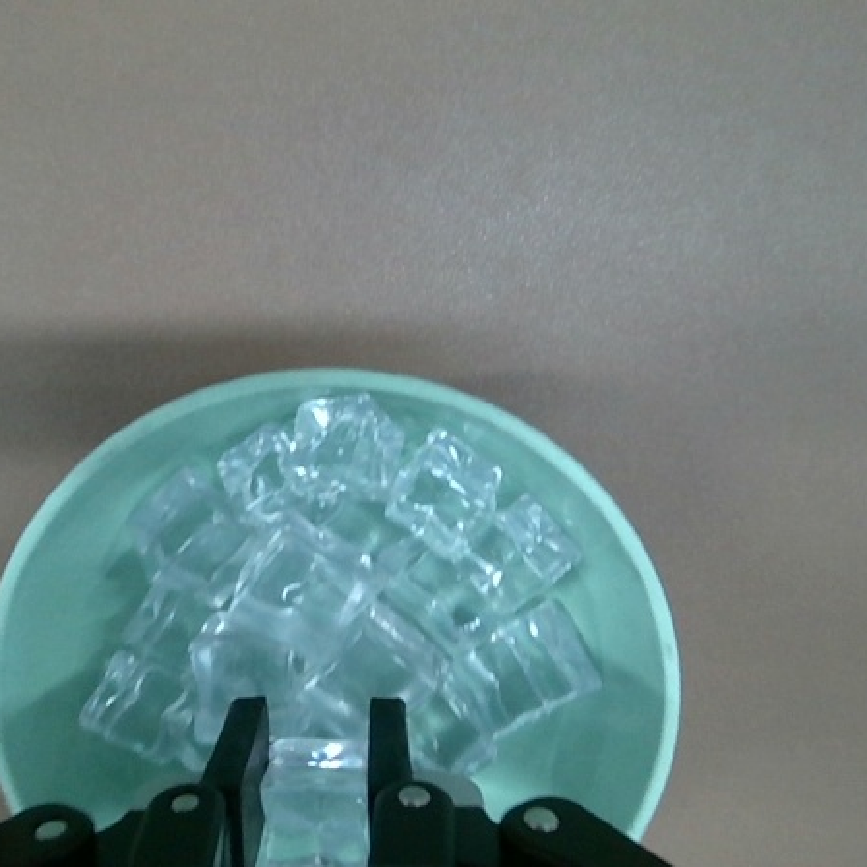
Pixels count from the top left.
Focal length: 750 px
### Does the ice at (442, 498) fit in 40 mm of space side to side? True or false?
True.

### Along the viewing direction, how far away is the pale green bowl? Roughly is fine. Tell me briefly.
Along the camera's viewing axis, the pale green bowl is 157 mm out.

